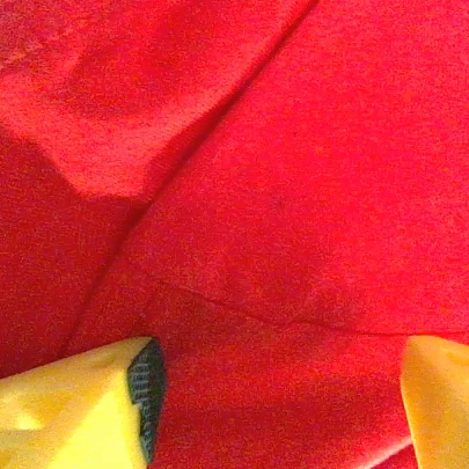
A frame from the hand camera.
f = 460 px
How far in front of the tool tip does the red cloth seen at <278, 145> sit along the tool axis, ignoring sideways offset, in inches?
0.6 inches
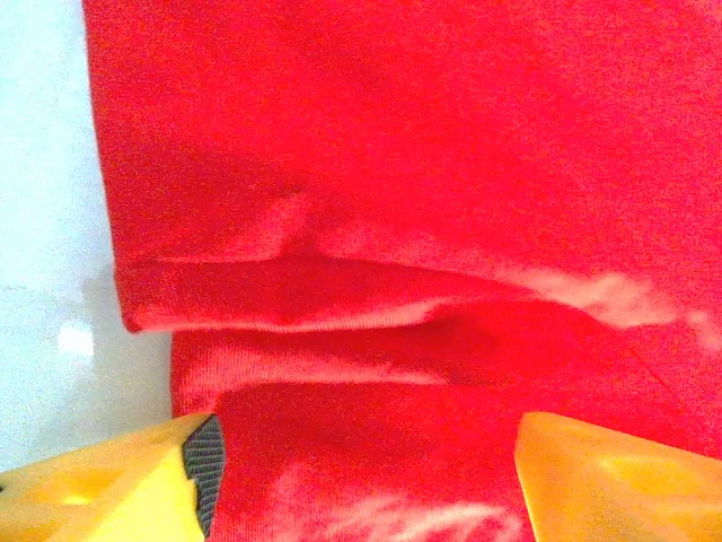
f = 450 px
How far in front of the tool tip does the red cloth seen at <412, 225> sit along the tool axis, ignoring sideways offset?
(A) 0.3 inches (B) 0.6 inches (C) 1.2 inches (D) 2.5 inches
C
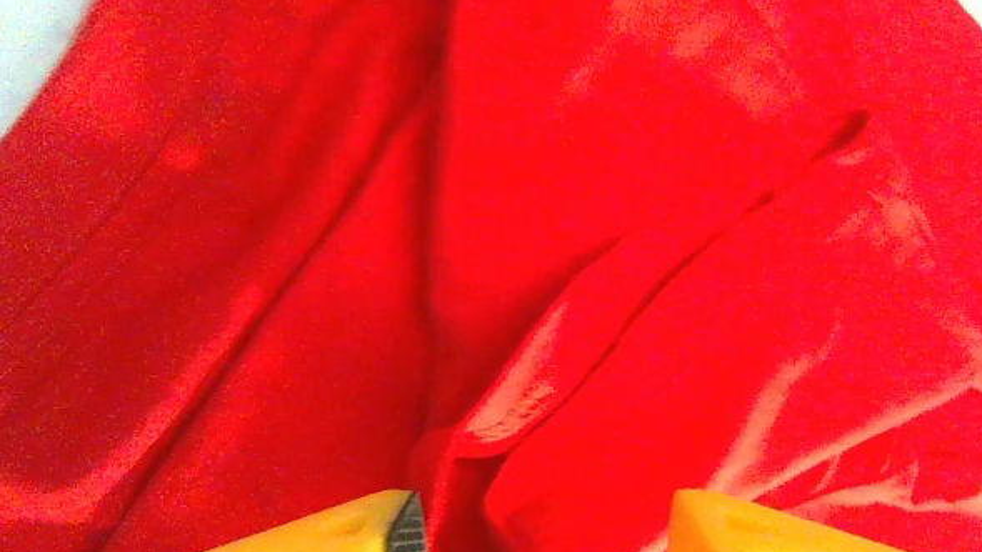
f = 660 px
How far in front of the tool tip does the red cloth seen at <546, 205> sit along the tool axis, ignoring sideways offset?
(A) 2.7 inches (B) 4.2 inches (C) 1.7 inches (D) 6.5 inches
A
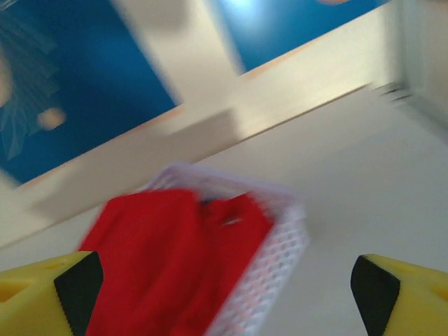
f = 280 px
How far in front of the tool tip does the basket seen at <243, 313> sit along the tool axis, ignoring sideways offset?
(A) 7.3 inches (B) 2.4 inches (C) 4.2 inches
C
